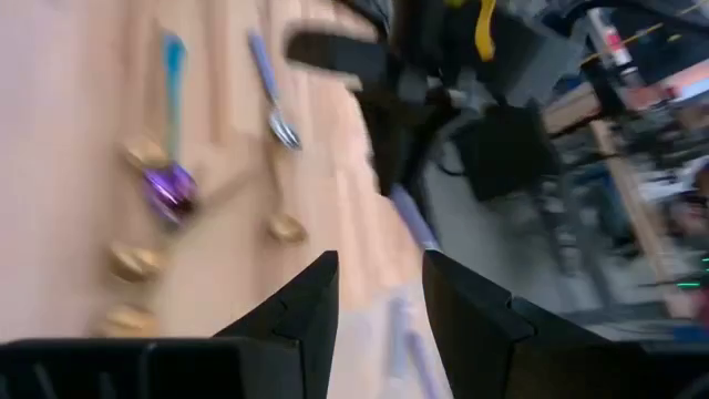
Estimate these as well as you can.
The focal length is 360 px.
Quick one: depth of point <336, 200>? In centimeters, please. No need to be exact. Write numbers in words. Forty-four centimetres
What's the as-the-crow-flies distance from point <628, 323> to point <656, 73>? In centimeters, please. No need to be exact. Write numbers in words. One hundred seventy-one centimetres
Camera-to-point <653, 48> range? In centimeters, please. No need to be exact. Write numbers in words. Two hundred twenty-nine centimetres
Check which of point <47, 174> and point <628, 323> is farther from the camera. Point <628, 323>
